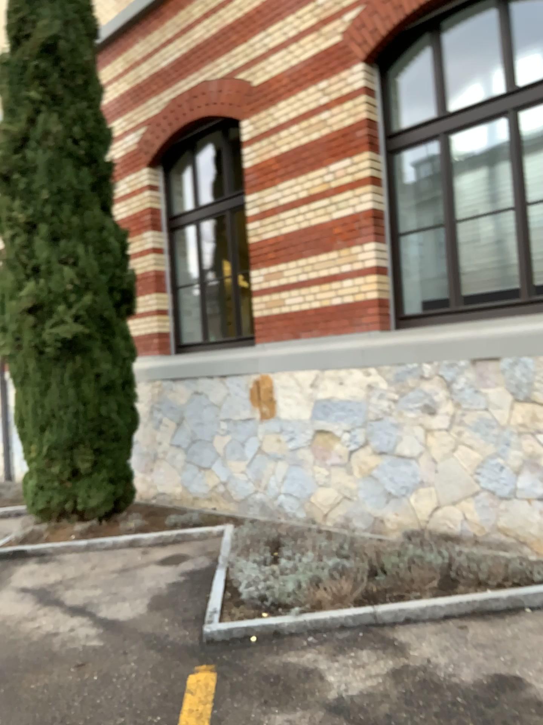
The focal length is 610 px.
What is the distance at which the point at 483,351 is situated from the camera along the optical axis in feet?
14.9

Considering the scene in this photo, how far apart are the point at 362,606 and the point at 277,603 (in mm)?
510

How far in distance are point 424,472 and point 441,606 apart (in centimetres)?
142

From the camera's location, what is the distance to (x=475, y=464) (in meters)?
4.57

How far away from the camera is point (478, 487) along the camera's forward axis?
456 cm

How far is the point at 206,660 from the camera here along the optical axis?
3.28 meters

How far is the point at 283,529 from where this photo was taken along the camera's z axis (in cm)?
470

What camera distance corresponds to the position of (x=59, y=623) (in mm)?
4004

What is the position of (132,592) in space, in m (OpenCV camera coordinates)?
(-1.00, 1.73, 4.45)

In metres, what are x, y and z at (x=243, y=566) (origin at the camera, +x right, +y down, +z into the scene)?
(-0.18, 1.44, 4.14)

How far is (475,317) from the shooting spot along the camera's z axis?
4992mm

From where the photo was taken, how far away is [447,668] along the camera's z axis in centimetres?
295

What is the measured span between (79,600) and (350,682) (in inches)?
90.7

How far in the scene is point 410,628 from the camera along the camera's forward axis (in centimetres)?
341

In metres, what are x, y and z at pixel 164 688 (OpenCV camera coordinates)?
(-0.53, 1.66, 3.03)
